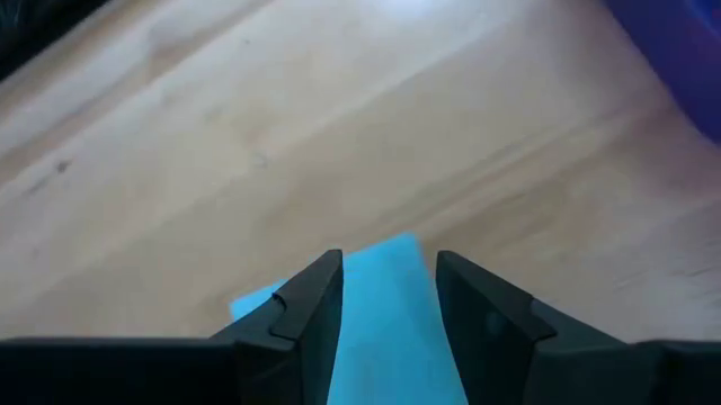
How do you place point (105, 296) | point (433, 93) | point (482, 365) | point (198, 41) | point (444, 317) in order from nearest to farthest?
point (482, 365), point (444, 317), point (433, 93), point (105, 296), point (198, 41)

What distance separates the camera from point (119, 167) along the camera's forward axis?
0.623ft

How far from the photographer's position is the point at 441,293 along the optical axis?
98 millimetres

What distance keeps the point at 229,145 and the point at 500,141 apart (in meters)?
0.118

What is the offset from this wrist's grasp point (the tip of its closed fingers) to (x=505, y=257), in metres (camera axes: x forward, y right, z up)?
(0.007, 0.035, 0.002)

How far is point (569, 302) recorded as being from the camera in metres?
0.107

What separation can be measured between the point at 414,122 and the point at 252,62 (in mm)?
92

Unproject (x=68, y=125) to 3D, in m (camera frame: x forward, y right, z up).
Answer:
(0.215, -0.176, 0.048)

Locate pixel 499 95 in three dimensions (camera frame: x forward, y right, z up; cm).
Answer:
(13.3, 5.0, 4.0)

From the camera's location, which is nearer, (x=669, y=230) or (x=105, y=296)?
(x=669, y=230)

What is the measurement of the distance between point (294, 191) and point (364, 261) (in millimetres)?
43

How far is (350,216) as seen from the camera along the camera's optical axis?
0.139m

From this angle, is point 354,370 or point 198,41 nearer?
point 354,370

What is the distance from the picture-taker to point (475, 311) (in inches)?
3.03

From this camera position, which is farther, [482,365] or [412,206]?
[412,206]

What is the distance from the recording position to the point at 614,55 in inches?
4.84

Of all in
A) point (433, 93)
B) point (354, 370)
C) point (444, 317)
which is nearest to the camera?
point (444, 317)

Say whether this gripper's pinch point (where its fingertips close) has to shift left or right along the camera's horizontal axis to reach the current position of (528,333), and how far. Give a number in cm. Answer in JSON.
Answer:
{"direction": "right", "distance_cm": 1.7}

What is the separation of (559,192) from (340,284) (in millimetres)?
76

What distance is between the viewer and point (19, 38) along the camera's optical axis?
235 millimetres

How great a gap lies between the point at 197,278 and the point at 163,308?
2.0 centimetres

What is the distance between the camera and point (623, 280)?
0.342ft

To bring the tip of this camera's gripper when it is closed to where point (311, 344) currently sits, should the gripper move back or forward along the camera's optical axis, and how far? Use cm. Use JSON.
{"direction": "back", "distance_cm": 4.7}

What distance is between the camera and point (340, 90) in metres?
0.157

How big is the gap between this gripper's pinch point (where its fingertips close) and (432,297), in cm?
2.0

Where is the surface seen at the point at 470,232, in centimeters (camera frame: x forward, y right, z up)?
(12.3, 3.6, -0.9)

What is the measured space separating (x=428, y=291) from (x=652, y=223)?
6.9 centimetres
